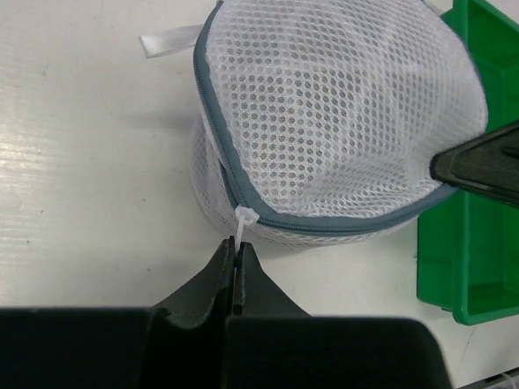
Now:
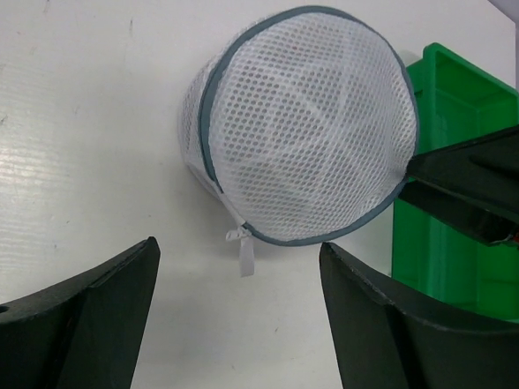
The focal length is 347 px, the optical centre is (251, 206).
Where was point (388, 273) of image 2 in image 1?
[413, 256]
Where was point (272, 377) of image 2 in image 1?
hidden
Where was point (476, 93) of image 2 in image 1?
[504, 52]
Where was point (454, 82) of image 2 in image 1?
[481, 39]
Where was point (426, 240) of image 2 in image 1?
[460, 217]
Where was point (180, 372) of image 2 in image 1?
hidden
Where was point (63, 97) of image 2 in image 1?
[26, 54]
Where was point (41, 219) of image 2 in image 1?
[7, 209]
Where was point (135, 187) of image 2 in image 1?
[124, 166]
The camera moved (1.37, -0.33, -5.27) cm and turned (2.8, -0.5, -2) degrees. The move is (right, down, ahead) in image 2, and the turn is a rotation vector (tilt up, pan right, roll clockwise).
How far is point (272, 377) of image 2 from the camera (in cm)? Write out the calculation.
Match in image 1: hidden, so can't triangulate
Depth ≈ 36.2 cm
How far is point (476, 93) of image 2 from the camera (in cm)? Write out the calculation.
Match in image 1: (504, 52)
Lens distortion: small
Without the rotation = (504, 52) rotated by (-2.8, 0.5, 2) degrees = (509, 80)
Disparity in x = 509 - 476 = 33 px
Pixels from centre = 509 - 251 = 258 px
Depth = (focal length · move right - pixels from centre · move ahead) / disparity = (347 · 1.37 - 258 · (-5.27)) / 33 = (475.39 - (-1359.66)) / 33 = 1835.05 / 33 = 55.6 cm
